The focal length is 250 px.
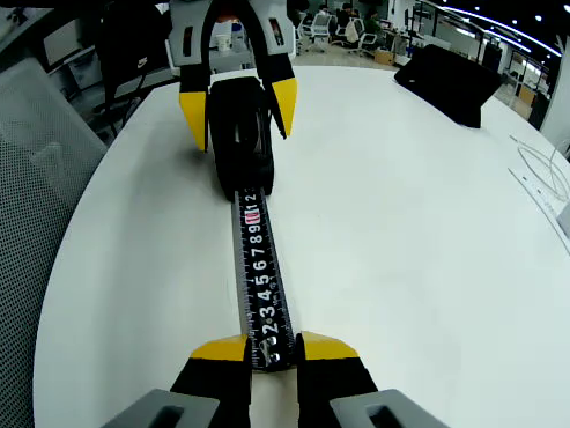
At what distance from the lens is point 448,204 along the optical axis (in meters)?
0.20

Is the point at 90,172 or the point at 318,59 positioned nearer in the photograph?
the point at 90,172

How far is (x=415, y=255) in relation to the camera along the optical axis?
0.16m

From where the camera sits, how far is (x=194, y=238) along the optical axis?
17.0cm

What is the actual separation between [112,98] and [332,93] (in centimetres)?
98.2

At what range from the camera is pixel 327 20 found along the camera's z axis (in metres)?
3.53

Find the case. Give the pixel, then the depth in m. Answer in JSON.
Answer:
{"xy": [238, 139], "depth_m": 0.159}

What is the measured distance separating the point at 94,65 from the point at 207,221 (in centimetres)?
136.3

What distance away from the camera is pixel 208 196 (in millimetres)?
201

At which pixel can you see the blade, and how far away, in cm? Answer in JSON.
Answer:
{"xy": [258, 265], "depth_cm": 14.5}

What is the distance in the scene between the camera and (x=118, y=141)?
0.29 meters

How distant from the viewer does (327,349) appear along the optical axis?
3.28 inches

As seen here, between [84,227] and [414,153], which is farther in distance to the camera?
[414,153]

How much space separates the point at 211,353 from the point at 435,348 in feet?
0.42

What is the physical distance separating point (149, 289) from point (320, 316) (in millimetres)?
112

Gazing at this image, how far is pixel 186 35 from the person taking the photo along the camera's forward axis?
0.14 m

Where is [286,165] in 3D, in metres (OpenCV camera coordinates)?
(0.001, -0.045, 0.229)

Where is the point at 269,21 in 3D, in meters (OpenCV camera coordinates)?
(-0.008, -0.146, 0.144)

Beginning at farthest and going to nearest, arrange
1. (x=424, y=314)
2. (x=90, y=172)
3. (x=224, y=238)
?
(x=90, y=172) → (x=224, y=238) → (x=424, y=314)
